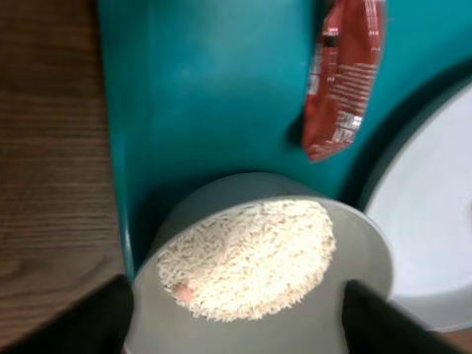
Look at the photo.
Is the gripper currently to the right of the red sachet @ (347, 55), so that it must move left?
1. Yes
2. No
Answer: 2
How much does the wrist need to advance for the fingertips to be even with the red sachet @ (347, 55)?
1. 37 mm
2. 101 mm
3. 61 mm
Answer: 3
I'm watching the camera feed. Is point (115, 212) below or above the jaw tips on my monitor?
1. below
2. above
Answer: 2
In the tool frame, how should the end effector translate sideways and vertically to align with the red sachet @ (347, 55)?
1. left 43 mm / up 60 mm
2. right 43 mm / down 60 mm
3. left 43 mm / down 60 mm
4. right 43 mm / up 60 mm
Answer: 4
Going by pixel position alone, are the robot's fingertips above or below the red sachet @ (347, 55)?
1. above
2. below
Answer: 2
